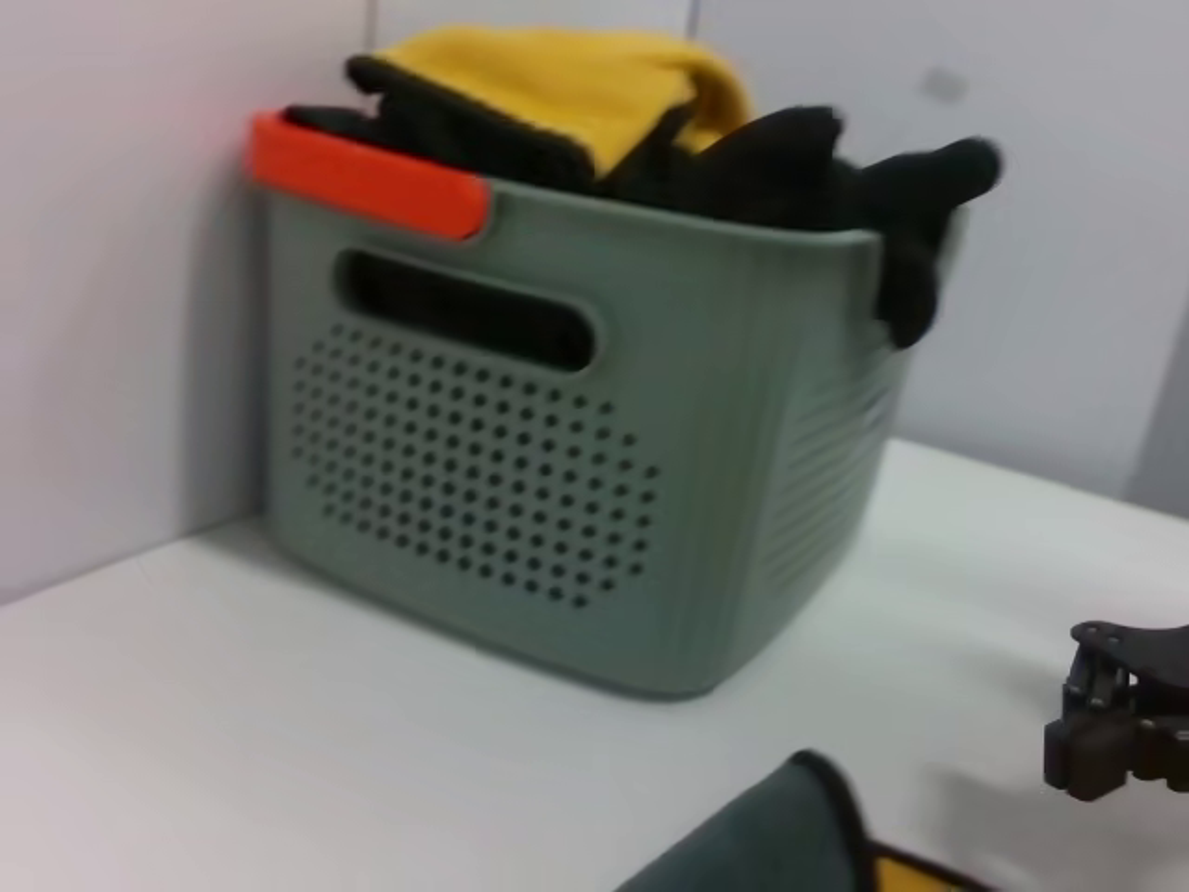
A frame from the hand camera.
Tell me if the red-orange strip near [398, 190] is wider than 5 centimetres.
no
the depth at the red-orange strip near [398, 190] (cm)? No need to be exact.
41 centimetres
